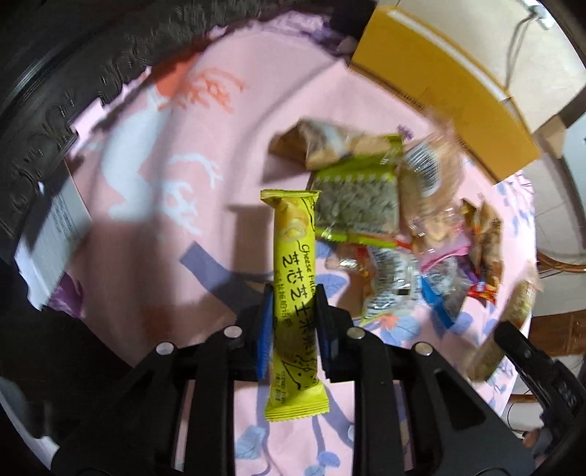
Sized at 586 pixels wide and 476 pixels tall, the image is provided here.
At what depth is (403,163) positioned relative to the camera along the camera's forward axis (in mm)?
142

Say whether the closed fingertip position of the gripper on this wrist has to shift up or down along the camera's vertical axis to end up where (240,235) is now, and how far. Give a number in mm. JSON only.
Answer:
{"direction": "up", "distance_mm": 33}

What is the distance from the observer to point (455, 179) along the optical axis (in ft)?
0.513

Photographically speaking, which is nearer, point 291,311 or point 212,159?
point 291,311

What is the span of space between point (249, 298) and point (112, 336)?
0.405 ft

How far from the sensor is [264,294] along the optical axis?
109mm

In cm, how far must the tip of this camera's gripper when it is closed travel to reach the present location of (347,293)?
6.3

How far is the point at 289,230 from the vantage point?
0.117m

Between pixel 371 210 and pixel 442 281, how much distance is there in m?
0.107

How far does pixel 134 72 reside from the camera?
0.130 meters

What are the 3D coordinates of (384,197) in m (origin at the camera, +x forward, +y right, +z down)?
(0.151, 0.066, -0.025)

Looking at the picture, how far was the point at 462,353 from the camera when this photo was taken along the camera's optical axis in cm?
17.4

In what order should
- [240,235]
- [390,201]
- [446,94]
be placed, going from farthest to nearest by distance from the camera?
[446,94]
[240,235]
[390,201]

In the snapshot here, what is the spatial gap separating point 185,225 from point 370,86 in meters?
0.309

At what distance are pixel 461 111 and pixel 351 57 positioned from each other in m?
0.185

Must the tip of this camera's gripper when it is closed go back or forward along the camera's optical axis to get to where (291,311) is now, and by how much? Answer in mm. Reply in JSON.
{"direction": "back", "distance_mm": 26}

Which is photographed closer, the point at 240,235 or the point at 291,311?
the point at 291,311

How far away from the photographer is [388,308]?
146mm

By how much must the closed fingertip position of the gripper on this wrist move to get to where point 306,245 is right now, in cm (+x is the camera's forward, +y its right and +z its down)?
(-1.4, 0.7, -2.8)

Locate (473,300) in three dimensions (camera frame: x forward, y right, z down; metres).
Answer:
(0.197, 0.218, 0.081)

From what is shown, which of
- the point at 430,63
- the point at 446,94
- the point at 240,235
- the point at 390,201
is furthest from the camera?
the point at 446,94

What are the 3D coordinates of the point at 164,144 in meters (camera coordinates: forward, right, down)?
(0.166, -0.113, -0.078)

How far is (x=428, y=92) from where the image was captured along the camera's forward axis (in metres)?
0.232

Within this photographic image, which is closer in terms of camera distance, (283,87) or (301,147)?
(301,147)

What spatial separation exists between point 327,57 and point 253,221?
0.989ft

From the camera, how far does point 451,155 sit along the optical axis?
14.9 centimetres

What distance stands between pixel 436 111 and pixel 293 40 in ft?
0.855
